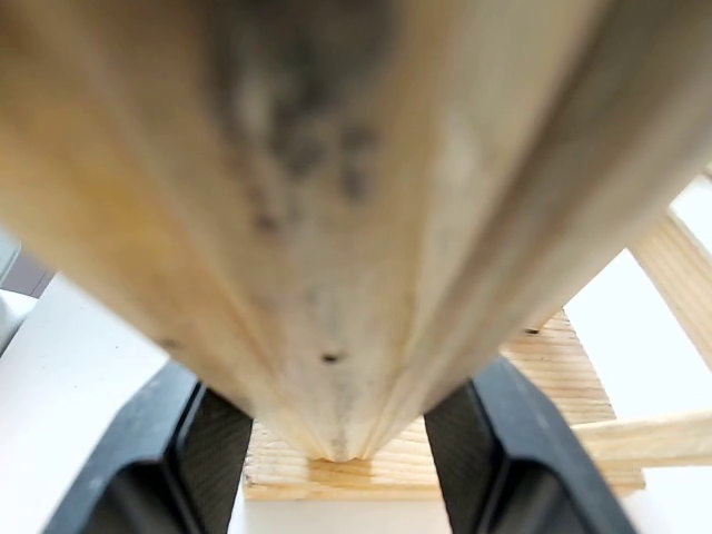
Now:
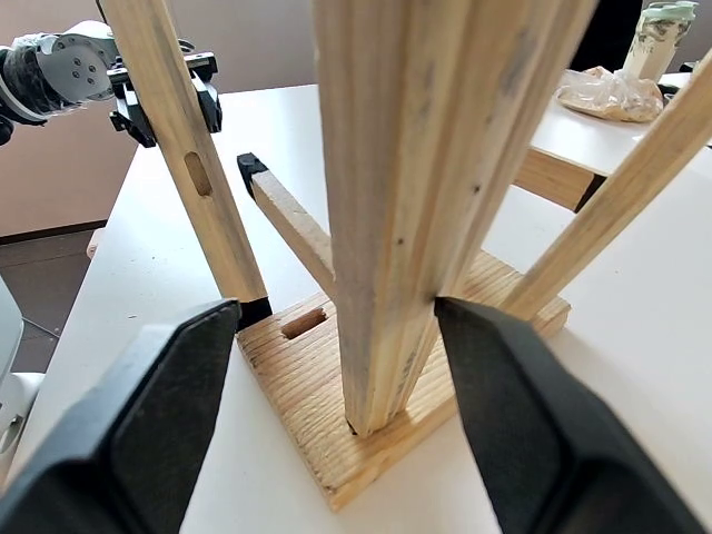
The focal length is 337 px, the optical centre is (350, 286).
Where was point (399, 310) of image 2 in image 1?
moved
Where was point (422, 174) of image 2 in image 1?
moved
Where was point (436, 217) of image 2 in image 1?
moved
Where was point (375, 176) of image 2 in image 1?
moved
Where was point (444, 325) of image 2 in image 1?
on the gripper
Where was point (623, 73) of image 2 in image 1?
out of view
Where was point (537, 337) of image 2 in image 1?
on the gripper
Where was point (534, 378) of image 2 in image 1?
on the gripper
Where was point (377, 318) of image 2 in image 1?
moved
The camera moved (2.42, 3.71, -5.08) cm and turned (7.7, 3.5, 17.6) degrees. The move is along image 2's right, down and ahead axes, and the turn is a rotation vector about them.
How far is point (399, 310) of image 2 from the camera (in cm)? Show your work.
Match in image 1: it moved, so can't triangulate
Estimated depth ≈ 9.8 cm
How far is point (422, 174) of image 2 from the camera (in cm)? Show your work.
Match in image 1: it moved, so can't triangulate
Estimated depth ≈ 6.6 cm
